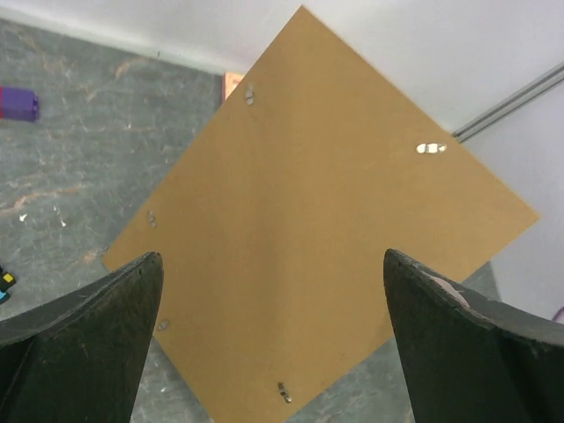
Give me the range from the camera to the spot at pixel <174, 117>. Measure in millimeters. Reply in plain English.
The camera sees the spot at pixel <174, 117> at a depth of 641 millimetres.
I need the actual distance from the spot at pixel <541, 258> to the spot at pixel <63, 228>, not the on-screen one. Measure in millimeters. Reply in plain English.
The spot at pixel <541, 258> and the spot at pixel <63, 228> are 911 millimetres apart.
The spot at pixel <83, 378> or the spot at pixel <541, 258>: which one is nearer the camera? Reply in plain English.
In this photo, of the spot at pixel <83, 378> and the spot at pixel <541, 258>, the one closer to the camera is the spot at pixel <83, 378>.
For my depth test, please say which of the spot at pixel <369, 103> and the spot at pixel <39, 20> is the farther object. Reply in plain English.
For the spot at pixel <369, 103> versus the spot at pixel <39, 20>, the deeper object is the spot at pixel <39, 20>.
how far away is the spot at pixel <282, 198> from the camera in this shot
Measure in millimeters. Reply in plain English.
Measured from the camera, the spot at pixel <282, 198> is 391 millimetres away.
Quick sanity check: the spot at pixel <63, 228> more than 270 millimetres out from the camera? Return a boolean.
True
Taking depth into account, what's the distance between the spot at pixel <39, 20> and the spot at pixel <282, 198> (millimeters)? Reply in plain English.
The spot at pixel <282, 198> lies at a distance from the spot at pixel <39, 20> of about 526 millimetres.
